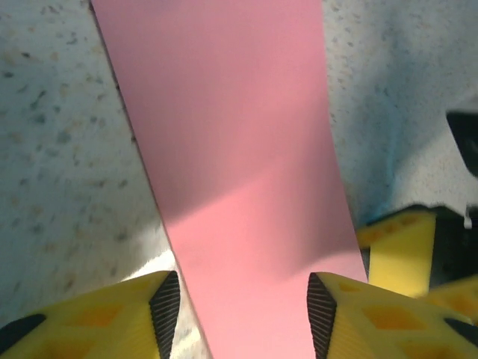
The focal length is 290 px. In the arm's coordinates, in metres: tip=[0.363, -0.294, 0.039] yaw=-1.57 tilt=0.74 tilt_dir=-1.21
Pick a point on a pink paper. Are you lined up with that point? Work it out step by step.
Pink paper: at (222, 78)
Where the gripper would land, going straight down: (196, 253)
Gap right in the picture: about 0.013 m
Gap up in the picture: about 0.065 m
Picture right, in the arm's axes = (cos(yaw), sin(yaw)) = (cos(-1.57), sin(-1.57)) = (0.001, -1.000)
Picture up, in the arm's axes = (-sin(yaw), cos(yaw)) = (1.000, 0.001)
Move = gap right * picture right + gap up * picture up = 0.013 * (0.001, -1.000) + 0.065 * (1.000, 0.001) = (0.065, -0.013) m
New position = tip + move = (0.363, -0.294) + (0.065, -0.013) = (0.428, -0.307) m
Distance to move = sqrt(0.065^2 + (-0.013)^2) = 0.066 m
Lined up (within 0.02 m)? 0.066 >= 0.02, so no
